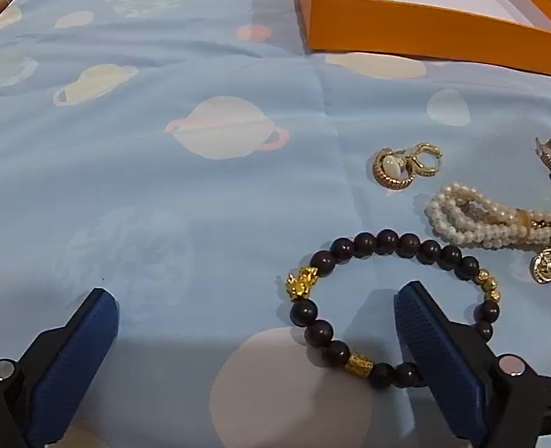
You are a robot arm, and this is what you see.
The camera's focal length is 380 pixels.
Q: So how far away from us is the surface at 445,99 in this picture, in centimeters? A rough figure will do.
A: Roughly 17 centimeters
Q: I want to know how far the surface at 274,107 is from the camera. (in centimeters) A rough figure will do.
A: Roughly 16 centimeters
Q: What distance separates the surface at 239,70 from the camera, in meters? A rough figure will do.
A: Roughly 0.17 meters
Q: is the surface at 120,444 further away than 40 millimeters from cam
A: Yes
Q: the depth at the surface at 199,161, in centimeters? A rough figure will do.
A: Roughly 14 centimeters
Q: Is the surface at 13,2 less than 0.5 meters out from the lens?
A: Yes
